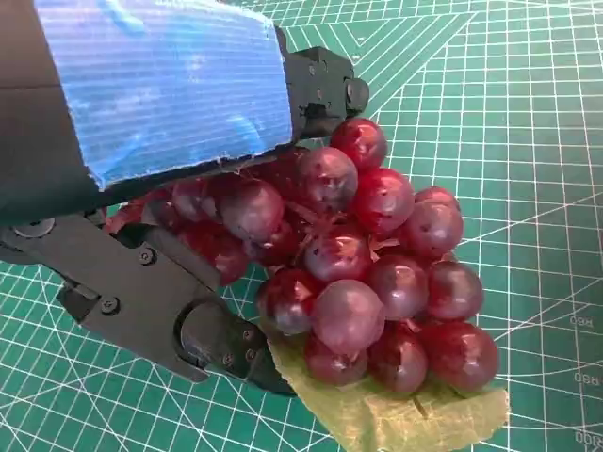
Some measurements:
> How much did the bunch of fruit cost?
Can't tell from the photo.
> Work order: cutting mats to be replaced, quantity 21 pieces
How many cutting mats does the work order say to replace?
The work order says to replace 21 pieces.
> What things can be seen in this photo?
A bunch of red grapes with a green leaf, a black gripper with a blue covering, and a green mat with white grid lines.
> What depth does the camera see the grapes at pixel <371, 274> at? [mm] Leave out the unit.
100
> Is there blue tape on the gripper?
Yes, there is.
